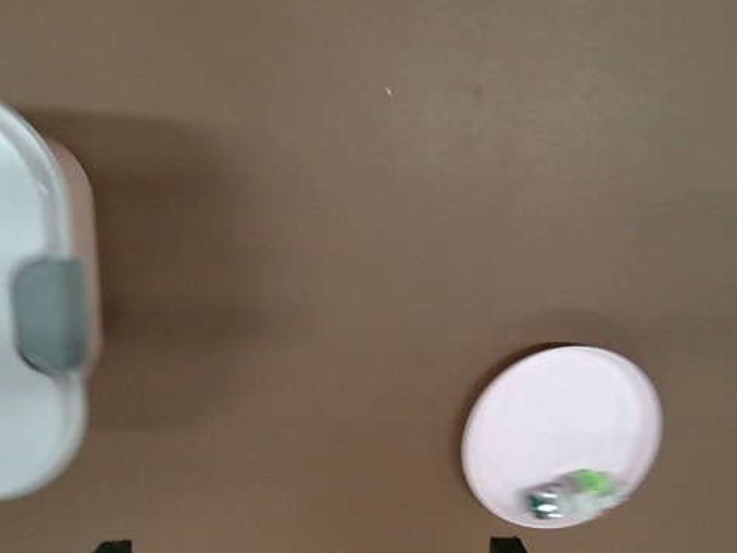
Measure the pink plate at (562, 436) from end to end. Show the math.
Real span ≈ 19.3 cm
Endpoints: (462, 437), (661, 437)
Span in pixels = 661 - 462 = 199 px
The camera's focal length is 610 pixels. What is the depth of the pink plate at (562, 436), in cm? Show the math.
Depth = focal length · real span / span in pixels = 610 · 19.3 / 199 = 59.2 cm
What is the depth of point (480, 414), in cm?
54.3
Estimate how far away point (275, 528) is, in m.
0.571
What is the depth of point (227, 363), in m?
0.518
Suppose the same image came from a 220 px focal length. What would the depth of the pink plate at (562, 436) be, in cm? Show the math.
Depth = focal length · real span / span in pixels = 220 · 19.3 / 199 = 21.3 cm
